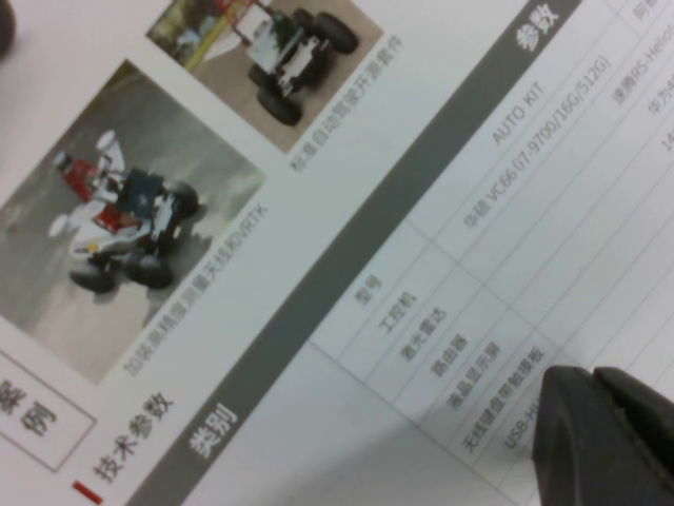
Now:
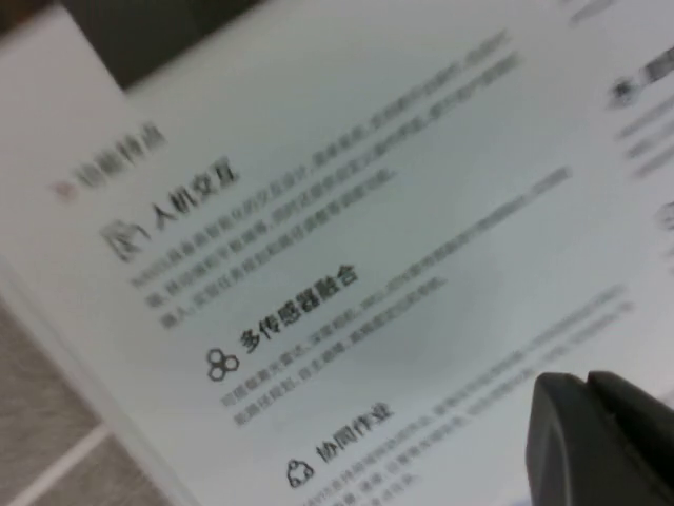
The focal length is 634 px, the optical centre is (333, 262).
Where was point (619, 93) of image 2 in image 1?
out of view
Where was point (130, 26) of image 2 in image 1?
out of view
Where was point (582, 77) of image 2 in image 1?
out of view
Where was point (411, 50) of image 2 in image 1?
out of view
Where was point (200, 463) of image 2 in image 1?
out of view
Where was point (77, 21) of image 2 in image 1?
out of view
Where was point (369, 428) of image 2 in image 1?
out of view
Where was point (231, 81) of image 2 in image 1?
out of view
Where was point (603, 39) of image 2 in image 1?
out of view
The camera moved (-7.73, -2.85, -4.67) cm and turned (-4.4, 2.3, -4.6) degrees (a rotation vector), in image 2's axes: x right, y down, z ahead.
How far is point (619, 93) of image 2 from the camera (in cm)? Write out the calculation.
Match in image 1: out of view, so can't triangulate
Depth: about 14.2 cm
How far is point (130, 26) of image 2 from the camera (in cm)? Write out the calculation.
Match in image 1: out of view, so can't triangulate
Depth: about 12.3 cm
